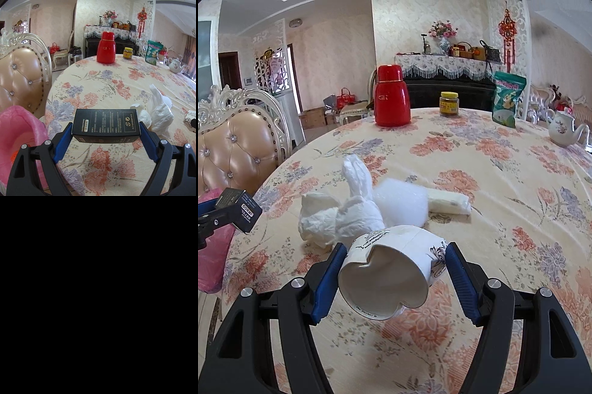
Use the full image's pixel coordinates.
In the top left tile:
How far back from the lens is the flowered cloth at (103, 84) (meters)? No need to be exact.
0.40
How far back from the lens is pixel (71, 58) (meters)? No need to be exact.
2.28
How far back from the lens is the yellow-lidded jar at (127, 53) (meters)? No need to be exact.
0.75
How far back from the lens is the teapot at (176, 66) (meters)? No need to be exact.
0.64
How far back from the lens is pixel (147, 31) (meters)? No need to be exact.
1.76
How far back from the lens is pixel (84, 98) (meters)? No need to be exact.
0.32
